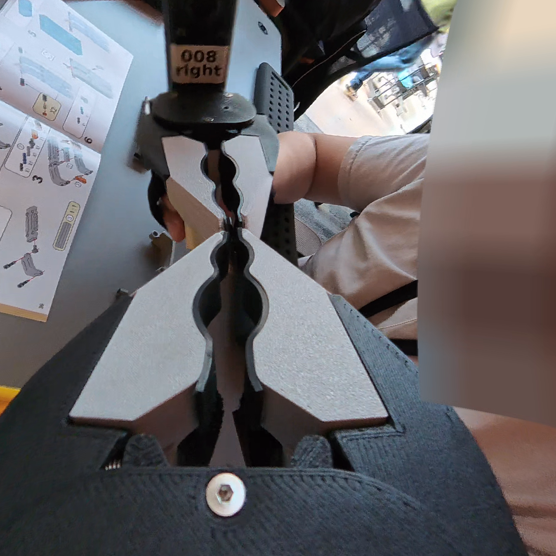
Work out how far the point at (361, 241) is from the point at (345, 118). Answer in cm. Answer in JSON.
Answer:
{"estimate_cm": 341.0}
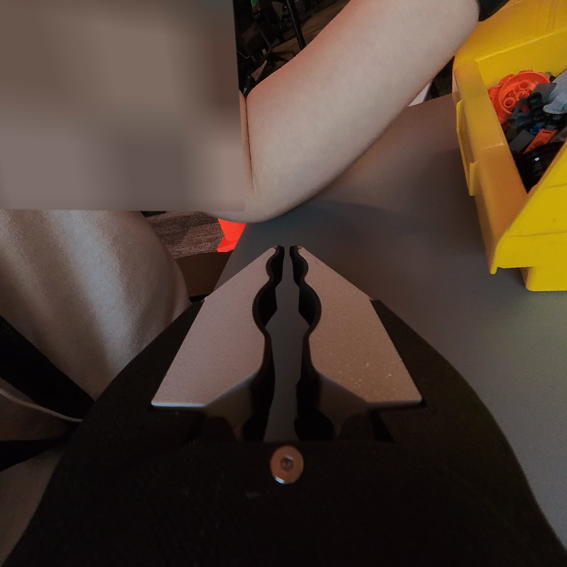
Work out how far the point at (495, 167) is from the point at (247, 226). Answer in cm. Answer in JSON.
Answer:
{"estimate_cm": 22.1}
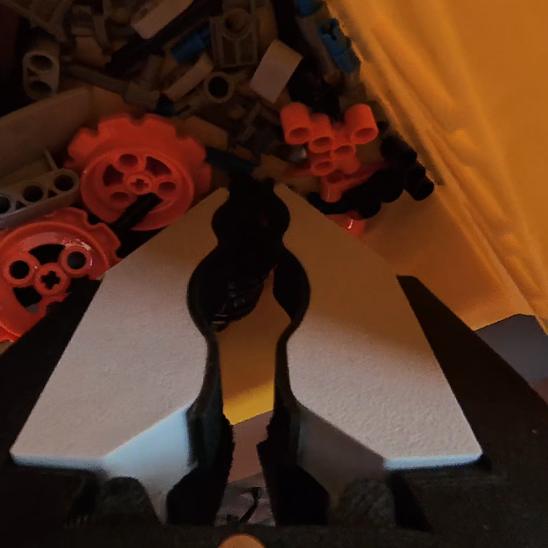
Work out how far the point at (175, 98) is from the point at (162, 186). Answer in cm. Answer in JSON.
Answer:
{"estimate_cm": 2.4}
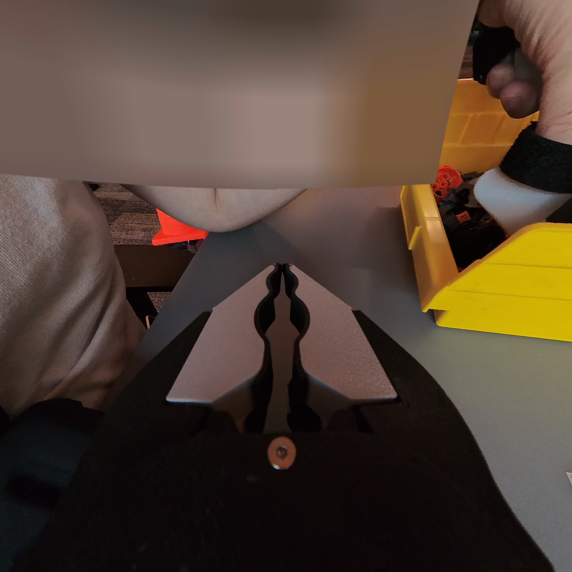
Work out how far the point at (7, 345) is from the point at (394, 231). Answer in cm. Answer in JSON.
Answer:
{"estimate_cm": 29.9}
